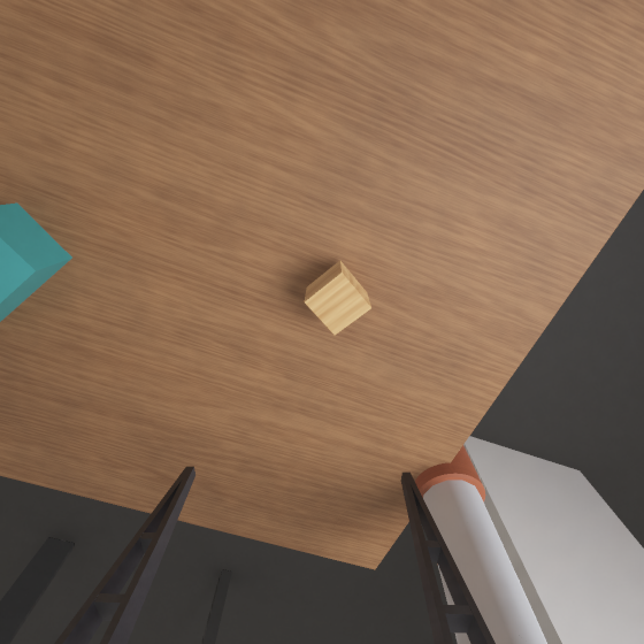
lens-to-spot at pixel 153,28 distance: 27.1 cm
lens-to-cube at 337,298 distance: 31.3 cm
lens-to-spot at pixel 98,560 distance: 191.6 cm
lens-to-spot at pixel 250,566 distance: 191.3 cm
lens-to-spot at pixel 385,437 distance: 43.5 cm
